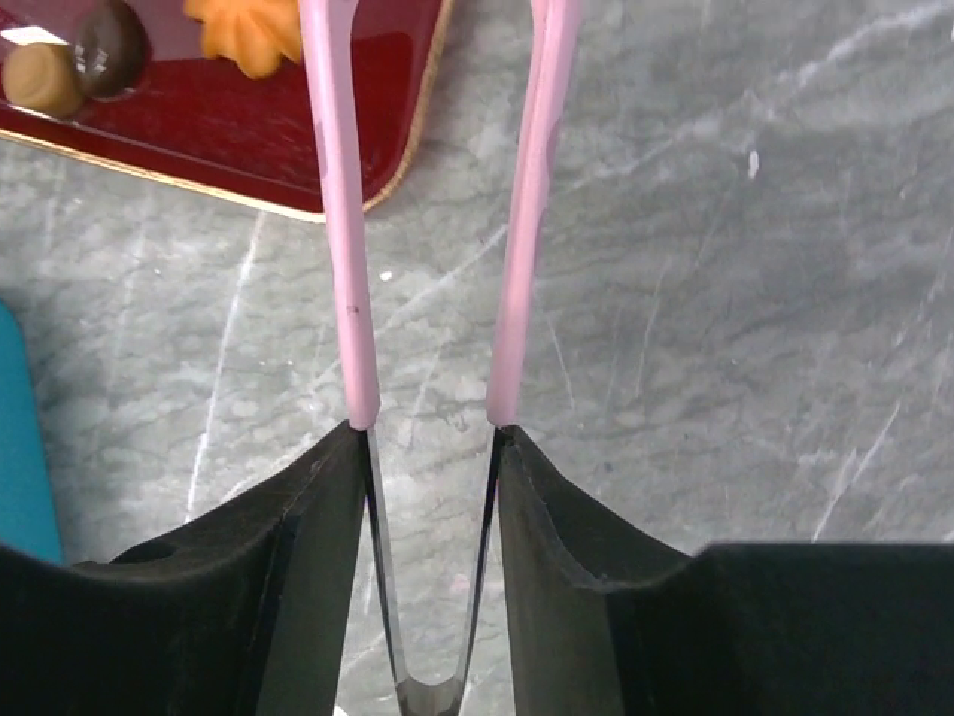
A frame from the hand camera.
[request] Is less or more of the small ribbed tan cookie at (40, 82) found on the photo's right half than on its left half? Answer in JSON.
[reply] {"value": "less"}
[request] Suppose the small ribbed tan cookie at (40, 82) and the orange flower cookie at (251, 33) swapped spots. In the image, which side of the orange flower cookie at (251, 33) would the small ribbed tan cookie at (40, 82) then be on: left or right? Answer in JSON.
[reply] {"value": "right"}
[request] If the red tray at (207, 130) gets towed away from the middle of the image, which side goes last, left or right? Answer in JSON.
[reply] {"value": "right"}
